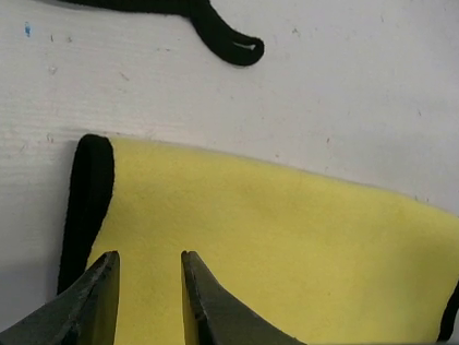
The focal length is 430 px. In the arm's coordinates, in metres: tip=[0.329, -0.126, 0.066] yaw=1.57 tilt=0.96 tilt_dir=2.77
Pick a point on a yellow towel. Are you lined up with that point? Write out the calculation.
Yellow towel: at (340, 262)
Going straight down, the gripper lands at: (107, 244)
Gap right in the image ≈ 0.154 m
Gap up in the image ≈ -0.020 m
Image right, in the arm's axes = (cos(yaw), sin(yaw)) = (cos(1.57), sin(1.57)) = (0.001, 1.000)
Image up, in the arm's axes = (-sin(yaw), cos(yaw)) = (-1.000, 0.001)
Move = gap right × image right + gap up × image up = 0.154 × (0.001, 1.000) + (-0.020) × (-1.000, 0.001) = (0.020, 0.154) m
Target = tip + move = (0.329, -0.126) + (0.020, 0.154) = (0.349, 0.028) m
Length of the move = √(0.020² + 0.154²) = 0.155 m
Lined up (within 0.02 m)? 0.155 ≥ 0.02, so no
